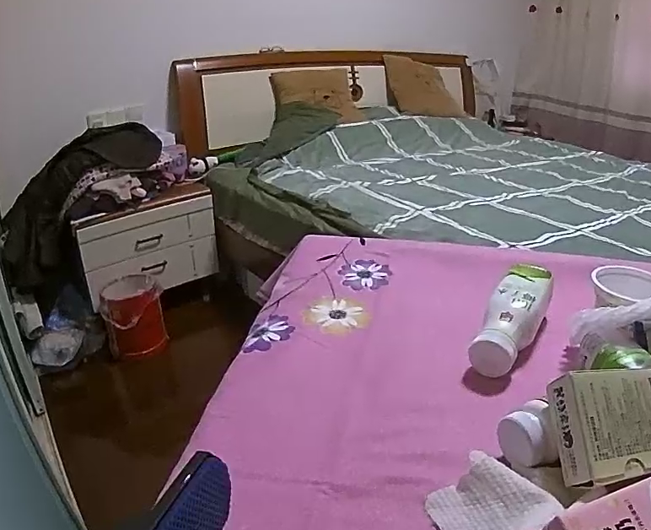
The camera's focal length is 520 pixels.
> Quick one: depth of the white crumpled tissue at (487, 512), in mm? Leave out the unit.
285
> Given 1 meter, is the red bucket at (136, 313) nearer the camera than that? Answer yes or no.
no
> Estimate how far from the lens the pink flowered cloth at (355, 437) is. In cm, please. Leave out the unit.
37.2
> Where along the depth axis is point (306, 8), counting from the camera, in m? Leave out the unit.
2.495
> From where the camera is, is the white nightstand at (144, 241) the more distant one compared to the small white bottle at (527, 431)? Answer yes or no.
yes
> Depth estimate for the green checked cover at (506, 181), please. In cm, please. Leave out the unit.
183.7
